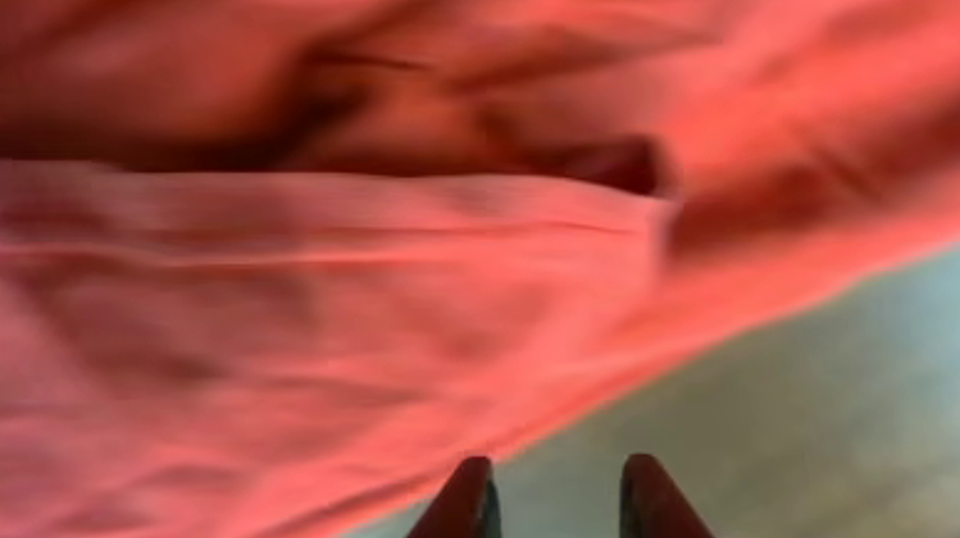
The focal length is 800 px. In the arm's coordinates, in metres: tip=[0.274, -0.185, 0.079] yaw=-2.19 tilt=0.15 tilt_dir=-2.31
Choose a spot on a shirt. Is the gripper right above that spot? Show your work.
Shirt: at (270, 139)
Where the gripper would land: (514, 248)
Gap right in the image ≈ -0.041 m
Gap up in the image ≈ 0.021 m
Image right, in the arm's axes = (cos(yaw), sin(yaw)) = (cos(-2.19), sin(-2.19)) = (-0.580, -0.814)
Image up, in the arm's axes = (-sin(yaw), cos(yaw)) = (0.814, -0.580)
Move = gap right × image right + gap up × image up = -0.041 × (-0.580, -0.814) + 0.021 × (0.814, -0.580) = (0.041, 0.021) m
Goal = tip + move = (0.274, -0.185) + (0.041, 0.021) = (0.315, -0.164) m
Distance to move = √(0.041² + 0.021²) = 0.046 m
Lined up (within 0.02 m)? 0.046 ≥ 0.02, so no
